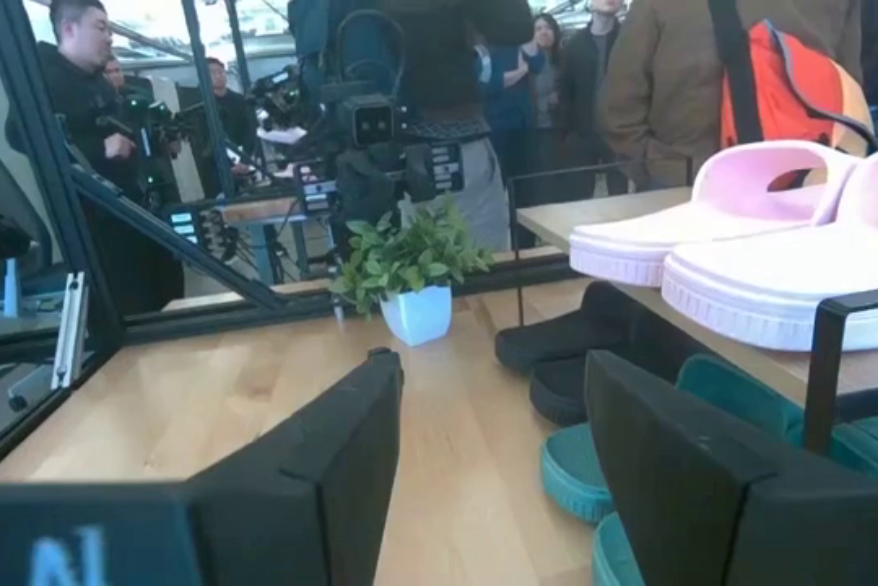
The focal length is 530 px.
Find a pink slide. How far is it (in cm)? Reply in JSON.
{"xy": [732, 210], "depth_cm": 34.9}
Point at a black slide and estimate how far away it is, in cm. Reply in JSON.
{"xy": [591, 327], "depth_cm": 51.8}
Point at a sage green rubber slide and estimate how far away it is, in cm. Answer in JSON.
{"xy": [608, 555], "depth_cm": 27.3}
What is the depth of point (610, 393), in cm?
9.2
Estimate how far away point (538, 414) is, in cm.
44.6
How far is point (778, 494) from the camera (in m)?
0.06
